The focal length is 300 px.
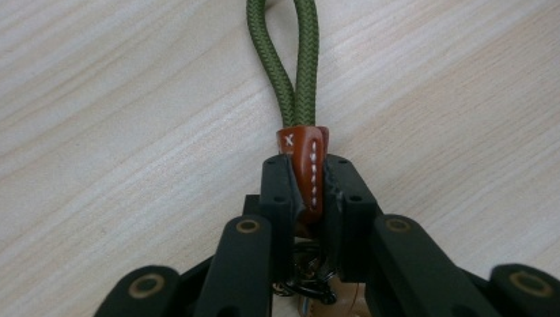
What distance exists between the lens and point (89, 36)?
0.125 m

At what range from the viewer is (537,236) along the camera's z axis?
116 mm

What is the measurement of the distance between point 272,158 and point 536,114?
11.2 centimetres

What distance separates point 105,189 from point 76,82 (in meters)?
0.047

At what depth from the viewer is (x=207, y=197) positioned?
11.9 centimetres

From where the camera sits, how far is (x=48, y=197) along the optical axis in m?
0.119

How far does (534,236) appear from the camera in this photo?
116 mm

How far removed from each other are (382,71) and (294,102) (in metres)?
0.050

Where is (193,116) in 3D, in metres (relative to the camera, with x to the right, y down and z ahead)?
(-0.035, -0.017, 0.121)

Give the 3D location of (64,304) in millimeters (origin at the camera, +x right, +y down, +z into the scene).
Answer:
(-85, 57, 116)

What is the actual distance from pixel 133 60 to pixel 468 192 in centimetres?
14.8

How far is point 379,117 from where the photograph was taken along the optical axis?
0.395 ft

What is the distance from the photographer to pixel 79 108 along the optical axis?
0.122 m

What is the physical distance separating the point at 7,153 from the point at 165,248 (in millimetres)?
77

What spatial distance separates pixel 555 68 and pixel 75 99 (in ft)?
0.657

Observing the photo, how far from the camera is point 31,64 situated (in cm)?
12.4

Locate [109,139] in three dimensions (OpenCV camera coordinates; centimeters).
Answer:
(-7.0, -0.8, 12.1)

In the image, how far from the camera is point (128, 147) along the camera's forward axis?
4.75 inches
